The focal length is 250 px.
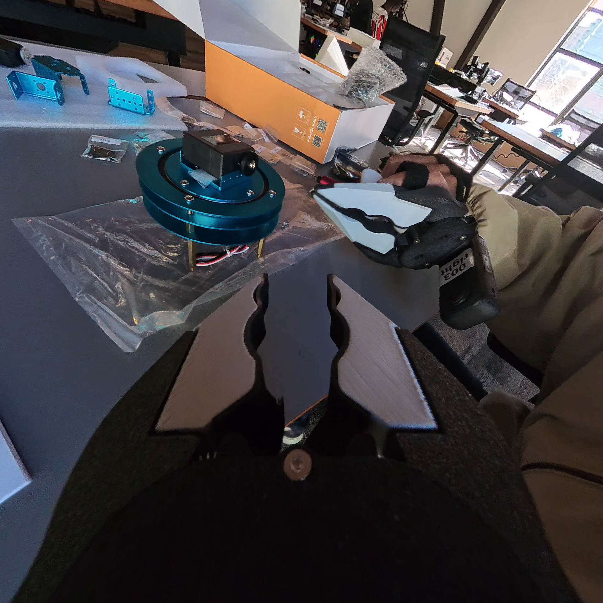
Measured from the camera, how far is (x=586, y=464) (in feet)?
0.621

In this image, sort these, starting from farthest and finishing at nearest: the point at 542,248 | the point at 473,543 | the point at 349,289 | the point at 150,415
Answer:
1. the point at 542,248
2. the point at 349,289
3. the point at 150,415
4. the point at 473,543

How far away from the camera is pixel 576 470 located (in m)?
0.191

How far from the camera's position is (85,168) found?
11.12 inches

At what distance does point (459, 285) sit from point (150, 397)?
25.1 centimetres

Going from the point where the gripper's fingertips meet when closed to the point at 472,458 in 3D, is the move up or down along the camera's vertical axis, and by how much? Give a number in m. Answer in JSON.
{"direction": "down", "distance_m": 0.050}

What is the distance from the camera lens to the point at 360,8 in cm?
335.2

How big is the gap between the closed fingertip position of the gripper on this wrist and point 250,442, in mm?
115

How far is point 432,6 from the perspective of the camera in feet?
15.999

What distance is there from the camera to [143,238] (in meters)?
0.247

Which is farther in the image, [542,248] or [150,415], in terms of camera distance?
[542,248]

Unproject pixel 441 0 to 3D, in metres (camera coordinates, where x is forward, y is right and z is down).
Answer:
(4.684, 2.597, -5.568)

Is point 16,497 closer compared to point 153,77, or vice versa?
point 16,497

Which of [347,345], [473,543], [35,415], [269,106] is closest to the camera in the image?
[473,543]

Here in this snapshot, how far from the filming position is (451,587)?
3.8cm

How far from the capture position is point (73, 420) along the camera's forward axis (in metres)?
0.150

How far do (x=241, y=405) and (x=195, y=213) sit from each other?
0.165m

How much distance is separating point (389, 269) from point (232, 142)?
233 millimetres

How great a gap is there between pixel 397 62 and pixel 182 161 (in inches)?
94.05

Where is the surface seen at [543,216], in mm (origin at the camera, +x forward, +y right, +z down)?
(320, 306, -108)

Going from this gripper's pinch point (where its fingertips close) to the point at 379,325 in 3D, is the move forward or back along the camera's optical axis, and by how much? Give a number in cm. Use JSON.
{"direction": "back", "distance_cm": 5.7}

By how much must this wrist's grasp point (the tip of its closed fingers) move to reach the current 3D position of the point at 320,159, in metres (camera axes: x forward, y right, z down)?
(0.309, 0.035, -0.246)

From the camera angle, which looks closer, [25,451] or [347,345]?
[347,345]

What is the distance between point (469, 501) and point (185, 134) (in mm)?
246

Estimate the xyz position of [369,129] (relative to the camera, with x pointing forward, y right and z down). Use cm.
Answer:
(58.1, 15.7, -39.6)

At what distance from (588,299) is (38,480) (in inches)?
19.63

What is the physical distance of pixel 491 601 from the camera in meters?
0.037
